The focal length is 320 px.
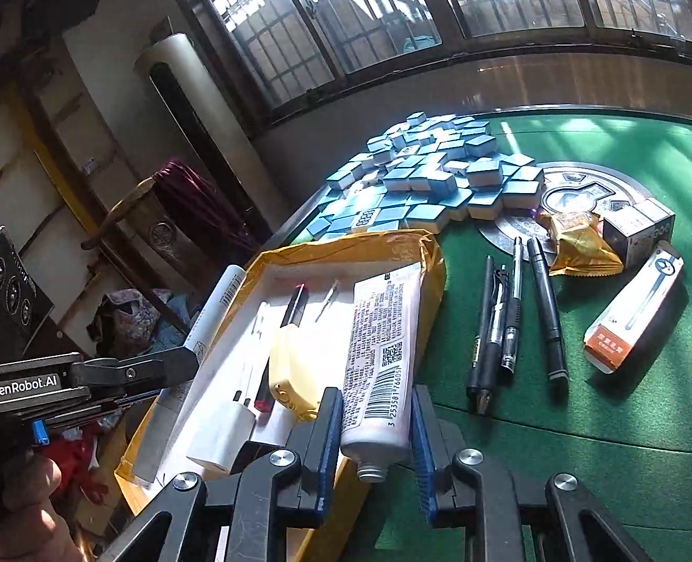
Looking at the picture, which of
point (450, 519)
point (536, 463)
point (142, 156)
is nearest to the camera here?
point (450, 519)

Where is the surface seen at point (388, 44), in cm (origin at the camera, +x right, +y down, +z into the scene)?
(18.6, -122.9, 131.9)

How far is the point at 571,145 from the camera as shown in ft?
1.250

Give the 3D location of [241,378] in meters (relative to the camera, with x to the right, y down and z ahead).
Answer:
(-0.104, 0.093, 0.295)

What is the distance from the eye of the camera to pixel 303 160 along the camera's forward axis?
179.7cm

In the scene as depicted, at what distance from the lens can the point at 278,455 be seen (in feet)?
0.252

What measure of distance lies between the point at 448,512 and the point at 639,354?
0.194 metres

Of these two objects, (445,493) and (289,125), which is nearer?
(445,493)

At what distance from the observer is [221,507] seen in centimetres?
6.1

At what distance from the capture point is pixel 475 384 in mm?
184

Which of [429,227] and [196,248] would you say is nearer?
[429,227]

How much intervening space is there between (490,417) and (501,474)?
0.422 ft

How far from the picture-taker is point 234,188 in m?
1.707

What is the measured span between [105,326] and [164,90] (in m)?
1.272

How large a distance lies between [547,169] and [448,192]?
0.506 ft

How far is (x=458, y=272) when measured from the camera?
28.6cm

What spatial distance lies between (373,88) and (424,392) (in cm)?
155.8

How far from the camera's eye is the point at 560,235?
0.717 feet

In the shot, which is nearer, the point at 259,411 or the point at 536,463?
the point at 536,463

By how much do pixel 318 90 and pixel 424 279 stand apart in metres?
1.730

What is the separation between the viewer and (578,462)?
0.407 ft

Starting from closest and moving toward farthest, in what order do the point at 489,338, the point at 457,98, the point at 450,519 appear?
the point at 450,519 < the point at 489,338 < the point at 457,98

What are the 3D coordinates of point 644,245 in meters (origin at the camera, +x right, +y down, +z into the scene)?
(0.244, -0.039, 0.180)
